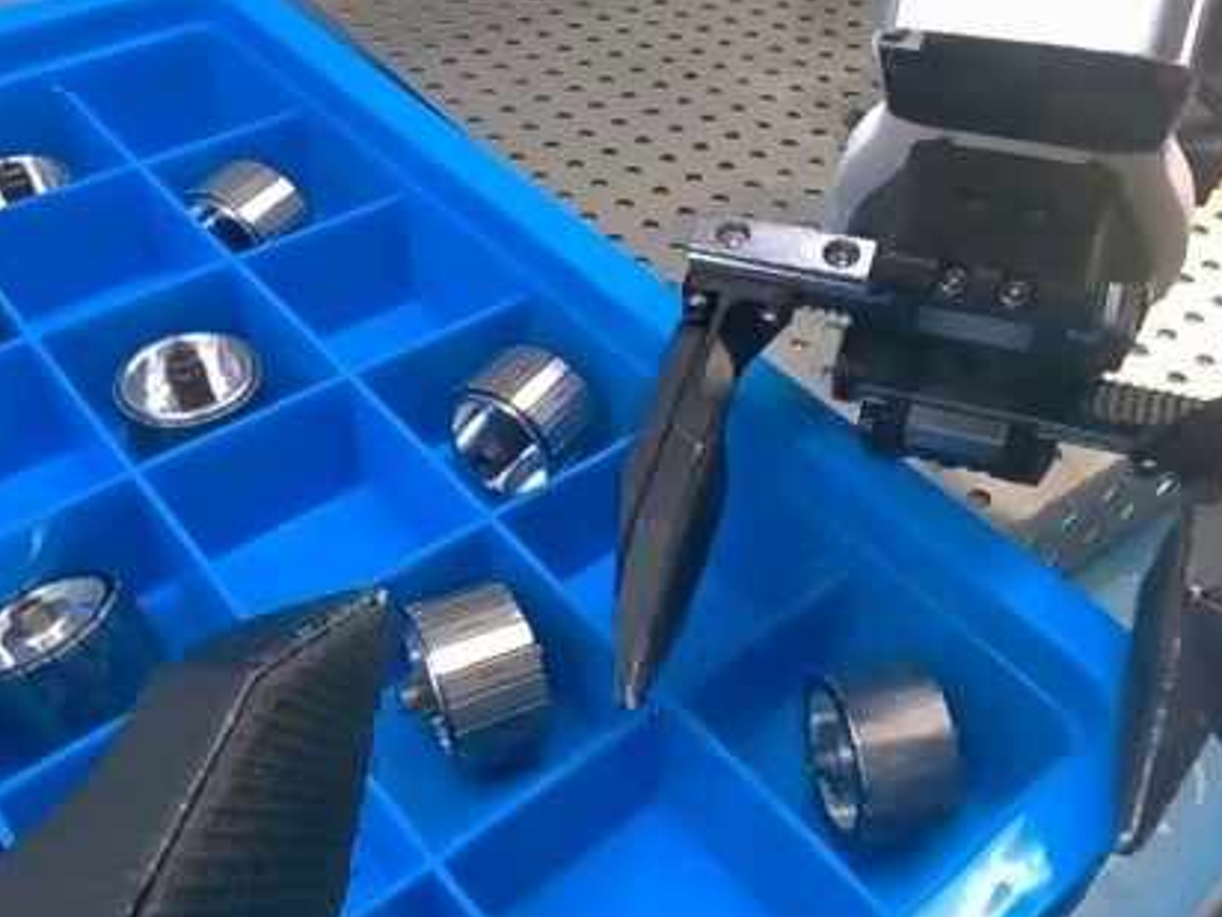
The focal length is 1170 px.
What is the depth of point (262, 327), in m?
0.29
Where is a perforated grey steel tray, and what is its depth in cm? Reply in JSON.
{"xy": [642, 7], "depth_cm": 50.4}
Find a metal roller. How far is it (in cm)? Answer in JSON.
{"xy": [476, 675], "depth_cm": 22.2}
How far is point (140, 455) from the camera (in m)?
0.28
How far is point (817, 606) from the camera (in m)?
0.24
